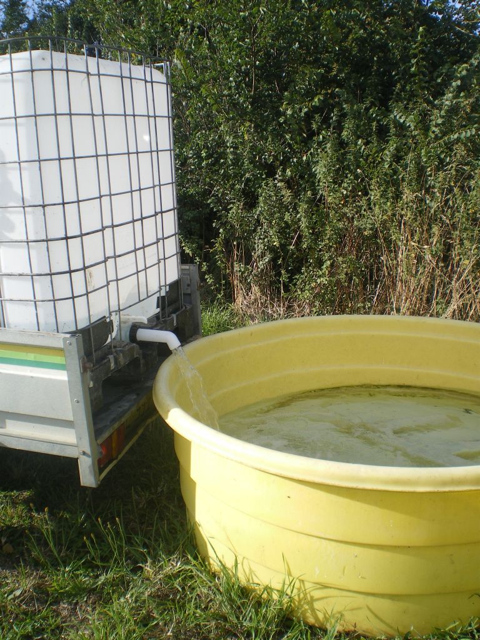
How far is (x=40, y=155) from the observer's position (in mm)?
1812

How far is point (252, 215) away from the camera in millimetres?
4863

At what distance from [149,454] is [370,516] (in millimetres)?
1397

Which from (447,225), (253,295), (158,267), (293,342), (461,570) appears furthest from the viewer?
(253,295)

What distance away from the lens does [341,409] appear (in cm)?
305

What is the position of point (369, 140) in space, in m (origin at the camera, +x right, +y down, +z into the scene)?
(1.05, -1.46, 4.55)

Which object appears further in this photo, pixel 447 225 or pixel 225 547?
pixel 447 225

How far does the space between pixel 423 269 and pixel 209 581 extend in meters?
2.87

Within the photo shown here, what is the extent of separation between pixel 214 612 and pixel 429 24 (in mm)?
5148

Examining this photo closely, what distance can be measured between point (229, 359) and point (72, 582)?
50.0 inches

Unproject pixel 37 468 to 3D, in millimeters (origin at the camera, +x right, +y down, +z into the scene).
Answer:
(-978, 716, 2693)

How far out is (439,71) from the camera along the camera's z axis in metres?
4.59

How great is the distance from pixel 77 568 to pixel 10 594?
236mm

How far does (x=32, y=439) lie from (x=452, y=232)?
3161mm

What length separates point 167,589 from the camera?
1.95m

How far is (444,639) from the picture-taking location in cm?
174

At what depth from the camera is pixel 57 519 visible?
91.3 inches

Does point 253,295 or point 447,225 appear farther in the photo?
point 253,295

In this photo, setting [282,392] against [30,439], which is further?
[282,392]

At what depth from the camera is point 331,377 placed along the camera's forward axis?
3281 millimetres

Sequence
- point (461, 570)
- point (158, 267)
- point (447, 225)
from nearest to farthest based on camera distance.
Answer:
point (461, 570), point (158, 267), point (447, 225)

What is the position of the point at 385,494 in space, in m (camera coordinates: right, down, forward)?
(0.42, 0.50, 1.60)

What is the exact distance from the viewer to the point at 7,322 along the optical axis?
2.00 meters
